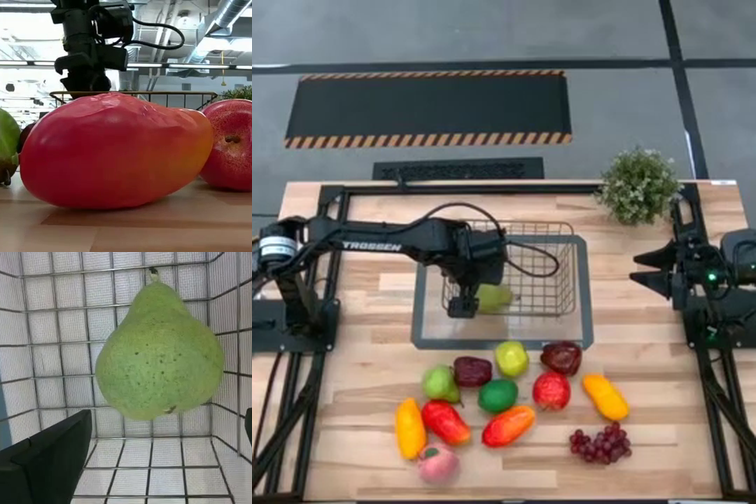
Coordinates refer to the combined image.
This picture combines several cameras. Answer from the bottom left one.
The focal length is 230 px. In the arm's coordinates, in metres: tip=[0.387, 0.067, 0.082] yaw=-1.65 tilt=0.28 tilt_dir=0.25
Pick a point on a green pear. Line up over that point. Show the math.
Green pear: at (158, 355)
Spot straight below the gripper: (168, 413)
Error right in the picture ≈ -0.005 m
Error up in the picture ≈ 0.031 m
Picture right, in the arm's axes = (cos(yaw), sin(yaw)) = (cos(-1.65), sin(-1.65)) = (-0.079, -0.997)
Picture up, in the arm's axes = (-sin(yaw), cos(yaw)) = (0.997, -0.079)
Move = error right · picture right + error up · picture up = -0.005 · (-0.079, -0.997) + 0.031 · (0.997, -0.079) = (0.031, 0.003) m
New position = tip + move = (0.387, 0.067) + (0.031, 0.003) = (0.418, 0.070) m
Distance to move = √(0.031² + 0.003²) = 0.031 m
Lined up before the move (within 0.02 m)? 0.031 ≥ 0.02, so no
